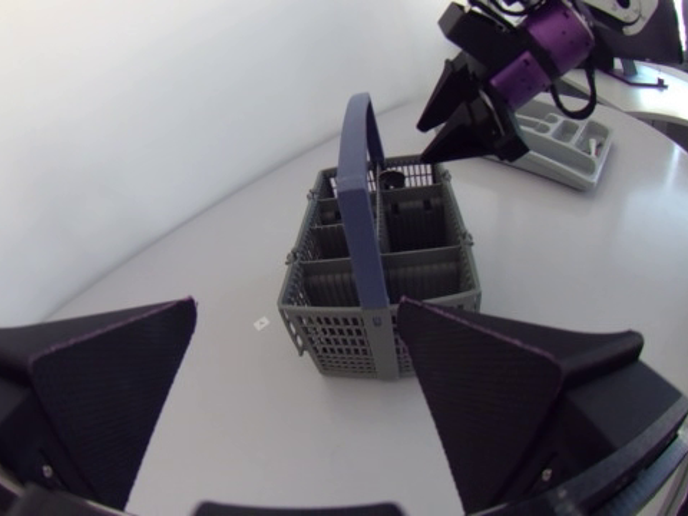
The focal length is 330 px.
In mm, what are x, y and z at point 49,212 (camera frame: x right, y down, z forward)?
(-571, -78, 437)

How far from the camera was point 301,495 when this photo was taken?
0.226 metres

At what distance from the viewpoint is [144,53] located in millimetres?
440

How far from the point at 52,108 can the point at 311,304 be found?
23.25 inches

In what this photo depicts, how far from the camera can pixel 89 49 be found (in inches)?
14.33

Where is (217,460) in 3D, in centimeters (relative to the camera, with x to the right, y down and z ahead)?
(-11.6, 20.4, 25.8)

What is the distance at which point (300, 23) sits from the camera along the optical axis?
2.010 ft

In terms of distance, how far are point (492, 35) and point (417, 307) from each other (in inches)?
8.53

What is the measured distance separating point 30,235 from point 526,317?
2.719 ft

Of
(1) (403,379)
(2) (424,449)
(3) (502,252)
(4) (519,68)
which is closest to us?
(4) (519,68)

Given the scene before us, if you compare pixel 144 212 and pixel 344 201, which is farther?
pixel 144 212

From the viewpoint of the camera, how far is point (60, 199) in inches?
17.55

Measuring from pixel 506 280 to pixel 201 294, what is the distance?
419 mm

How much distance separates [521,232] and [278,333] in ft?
1.122

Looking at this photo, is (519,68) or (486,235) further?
(486,235)

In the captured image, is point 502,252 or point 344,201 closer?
point 344,201

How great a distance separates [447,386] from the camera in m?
0.080

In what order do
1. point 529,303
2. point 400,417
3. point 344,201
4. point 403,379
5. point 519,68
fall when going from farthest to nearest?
point 529,303 > point 403,379 > point 400,417 > point 519,68 > point 344,201

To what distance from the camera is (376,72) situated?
2.649 ft

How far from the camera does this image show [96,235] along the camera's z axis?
0.525m

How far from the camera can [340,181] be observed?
0.174 m

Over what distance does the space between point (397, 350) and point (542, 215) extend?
317 mm

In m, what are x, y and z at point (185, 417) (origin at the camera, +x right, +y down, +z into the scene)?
(-0.168, 0.183, 0.299)
